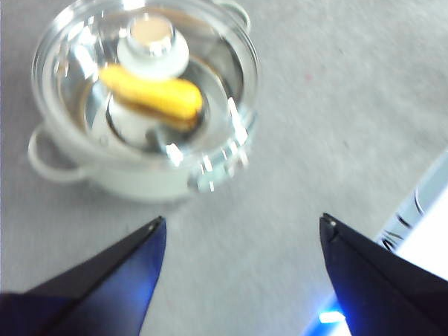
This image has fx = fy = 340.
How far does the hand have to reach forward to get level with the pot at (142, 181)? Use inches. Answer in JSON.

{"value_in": 8.6}

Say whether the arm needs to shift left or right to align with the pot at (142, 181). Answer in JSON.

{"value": "left"}

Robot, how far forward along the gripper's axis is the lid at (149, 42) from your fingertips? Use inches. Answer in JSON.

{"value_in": 8.8}

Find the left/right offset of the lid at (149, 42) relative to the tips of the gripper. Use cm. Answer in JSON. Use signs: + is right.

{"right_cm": -8.8}

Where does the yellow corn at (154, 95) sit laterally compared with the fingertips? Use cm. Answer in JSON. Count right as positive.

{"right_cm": -11.1}

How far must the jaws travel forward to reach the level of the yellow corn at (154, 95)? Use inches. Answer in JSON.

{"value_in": 12.2}

